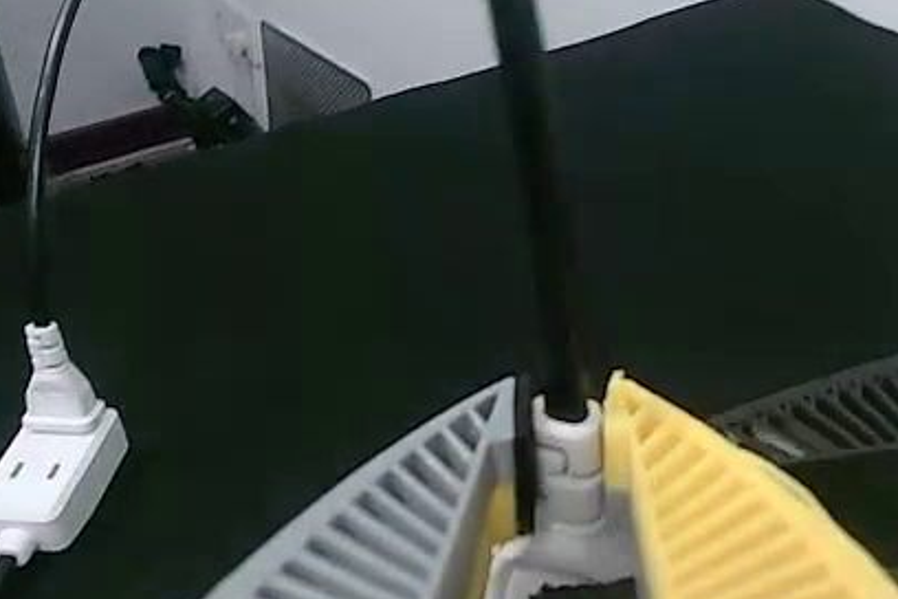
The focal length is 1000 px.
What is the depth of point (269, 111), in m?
1.43
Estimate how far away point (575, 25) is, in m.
0.94
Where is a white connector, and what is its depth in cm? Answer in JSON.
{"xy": [49, 481], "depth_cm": 32.1}
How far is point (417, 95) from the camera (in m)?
0.58
